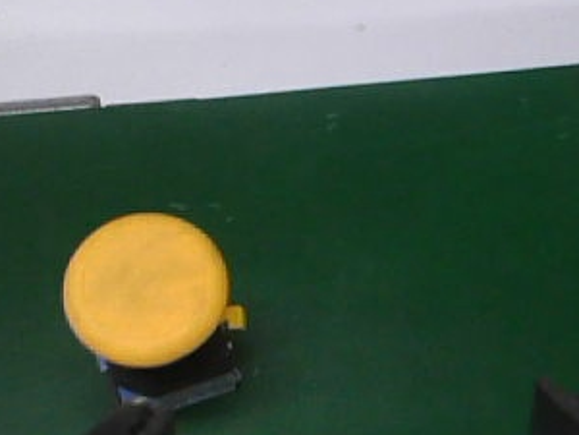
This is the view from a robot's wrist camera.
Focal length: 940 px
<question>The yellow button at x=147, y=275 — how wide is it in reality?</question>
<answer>Something like 4.0 cm.</answer>
